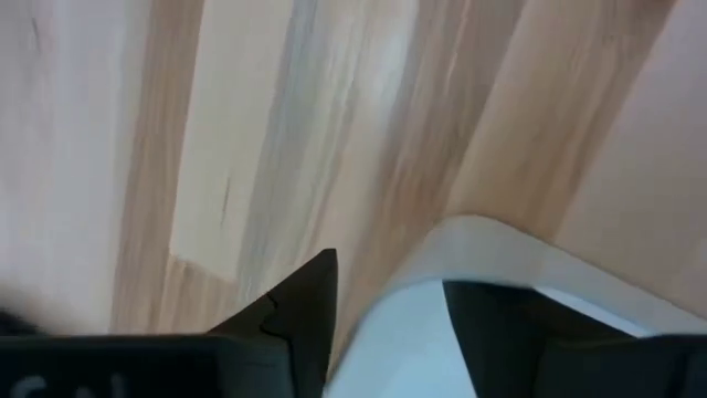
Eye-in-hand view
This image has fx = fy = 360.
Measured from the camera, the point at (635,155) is 13 cm away.
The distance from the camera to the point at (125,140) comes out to 19 cm.
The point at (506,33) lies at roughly 13 cm from the camera.
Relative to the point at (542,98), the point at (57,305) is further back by 10 cm.
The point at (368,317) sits 18 cm from the camera.
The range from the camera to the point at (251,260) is 19 cm.
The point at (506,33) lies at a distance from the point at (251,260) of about 15 cm.
